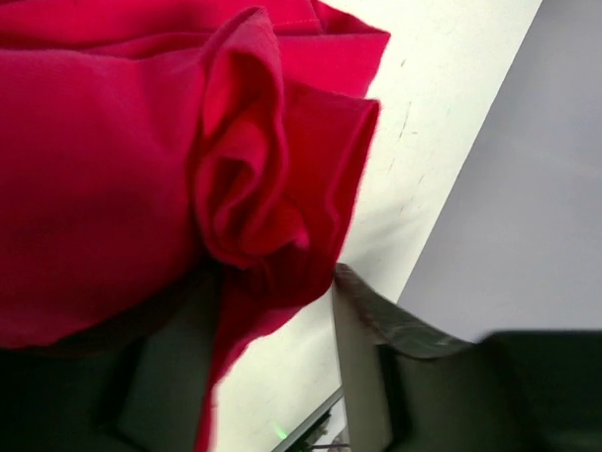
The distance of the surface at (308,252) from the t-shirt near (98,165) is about 6.6 centimeters.
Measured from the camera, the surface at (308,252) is 12.6 centimeters away.
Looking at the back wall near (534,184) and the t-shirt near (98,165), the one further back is the back wall.
